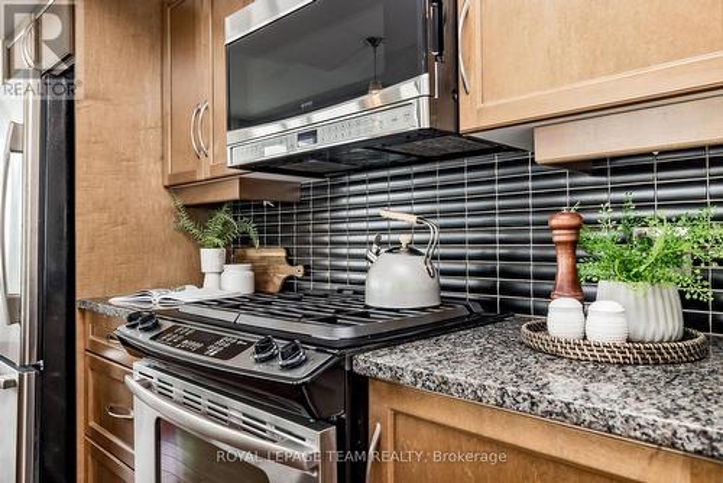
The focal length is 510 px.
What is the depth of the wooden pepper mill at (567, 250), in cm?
103.3
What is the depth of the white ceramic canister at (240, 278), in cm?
195.0
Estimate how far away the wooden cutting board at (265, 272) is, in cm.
204.3
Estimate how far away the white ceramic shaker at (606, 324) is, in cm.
85.8
